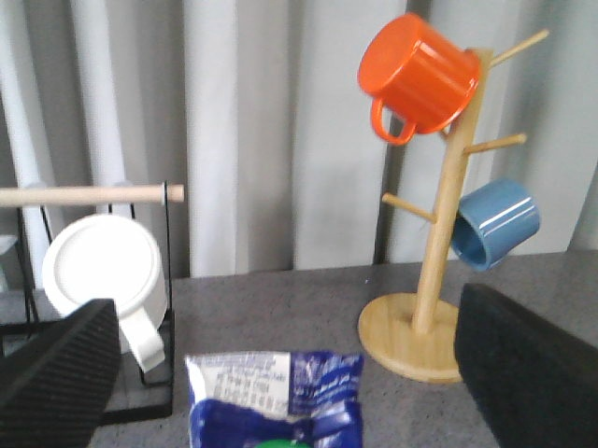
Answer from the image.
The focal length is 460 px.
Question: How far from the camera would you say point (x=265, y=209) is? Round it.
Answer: 0.61 metres

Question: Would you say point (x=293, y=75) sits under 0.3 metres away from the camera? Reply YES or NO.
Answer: NO

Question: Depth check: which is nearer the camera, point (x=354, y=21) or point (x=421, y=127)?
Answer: Point (x=421, y=127)

